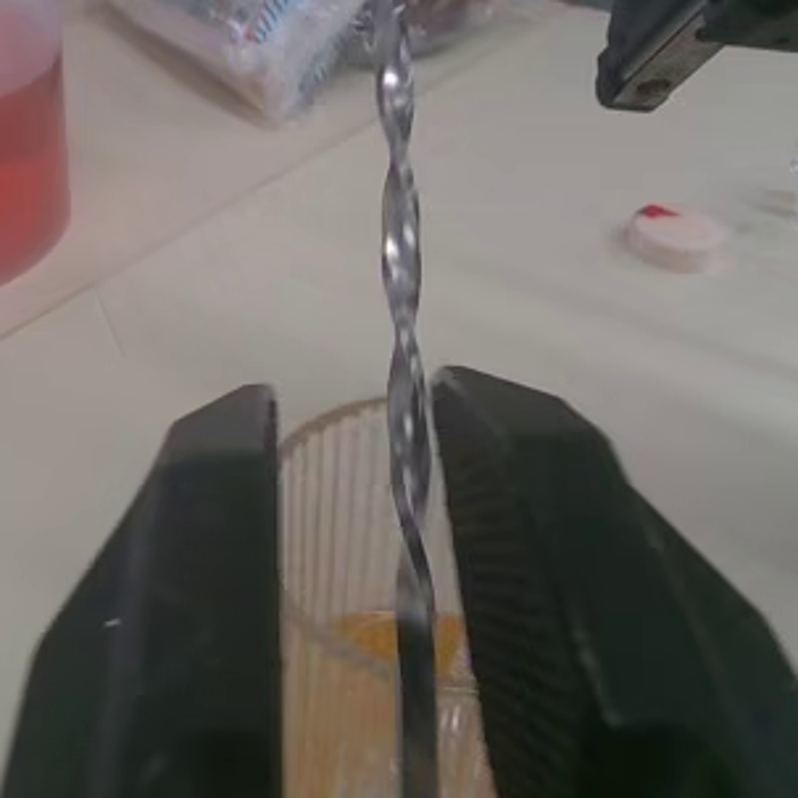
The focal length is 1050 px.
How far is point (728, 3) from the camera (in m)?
0.140
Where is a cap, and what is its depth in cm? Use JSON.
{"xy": [672, 235], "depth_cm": 41.5}
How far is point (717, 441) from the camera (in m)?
0.322
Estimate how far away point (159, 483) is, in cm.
7.6
